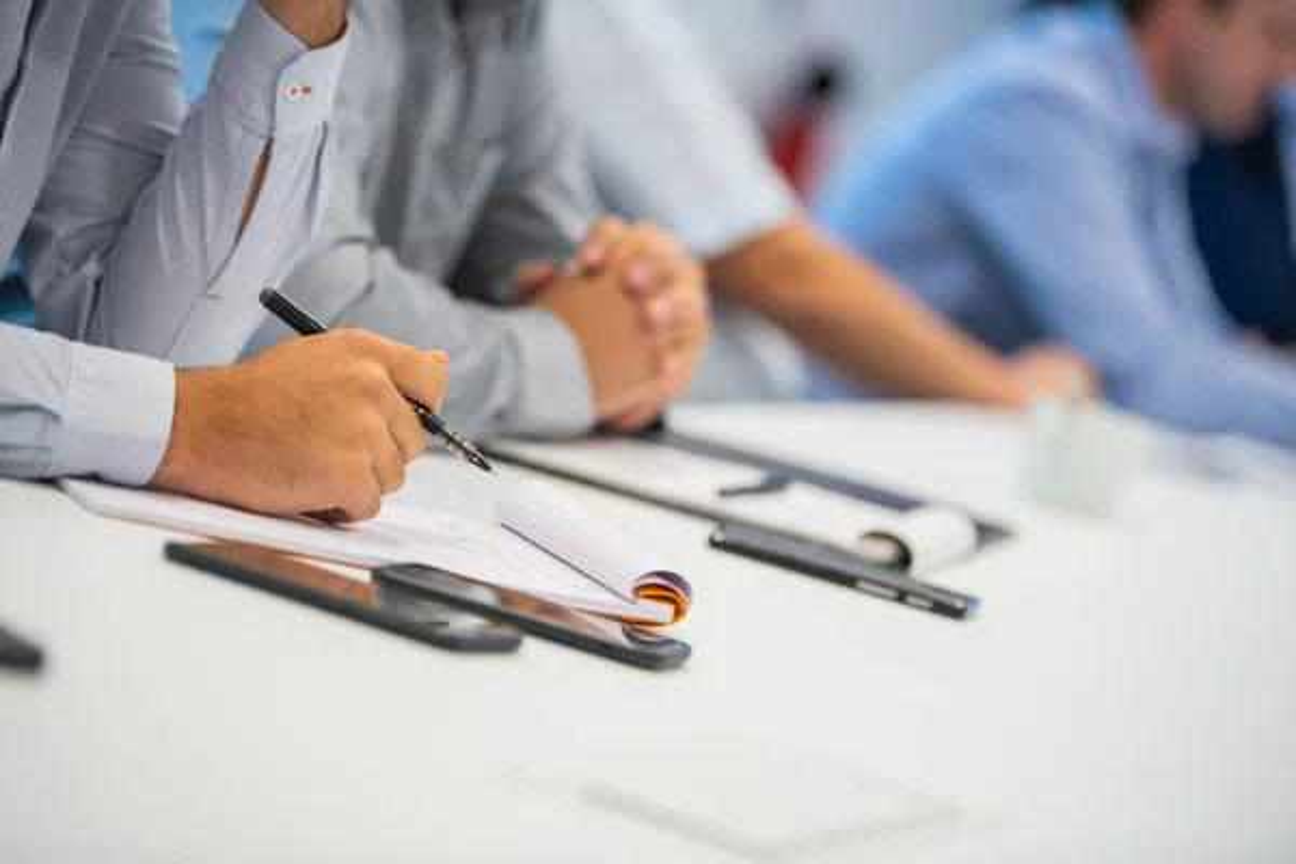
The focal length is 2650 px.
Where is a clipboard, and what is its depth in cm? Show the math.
Location: (735, 461)
Edge pixels: (484, 448), (1011, 534)
Apparent span = √((1011 − 484)² + (534 − 448)²) = 534 px
Actual span ≈ 26.7 cm
Distance from the camera = focal length × actual span ÷ apparent span = 2650 × 26.7 ÷ 534 = 132.5 cm
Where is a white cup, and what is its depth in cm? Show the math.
Location: (1083, 454)
Edge pixels: (1029, 437), (1137, 471)
Apparent span = √((1137 − 1029)² + (471 − 437)²) = 113 px
Actual span ≈ 6.4 cm
Distance from the camera = focal length × actual span ÷ apparent span = 2650 × 6.4 ÷ 113 = 150.1 cm
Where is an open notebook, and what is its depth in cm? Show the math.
Location: (446, 541)
Edge pixels: (61, 484), (687, 584)
Apparent span = √((687 − 61)² + (584 − 484)²) = 634 px
Actual span ≈ 24.2 cm
Distance from the camera = focal length × actual span ÷ apparent span = 2650 × 24.2 ÷ 634 = 101.2 cm
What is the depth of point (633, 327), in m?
1.364
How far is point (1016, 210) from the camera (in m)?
2.172
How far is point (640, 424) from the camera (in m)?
1.393
